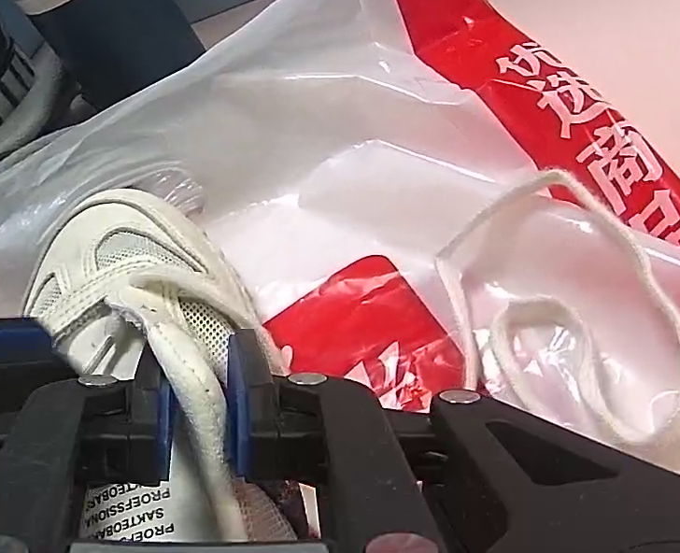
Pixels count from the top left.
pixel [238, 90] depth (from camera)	265 millimetres
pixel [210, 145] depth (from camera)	271 millimetres
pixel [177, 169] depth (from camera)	272 millimetres
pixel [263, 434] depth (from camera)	105 millimetres
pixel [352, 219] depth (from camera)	249 millimetres
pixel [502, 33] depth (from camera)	258 millimetres
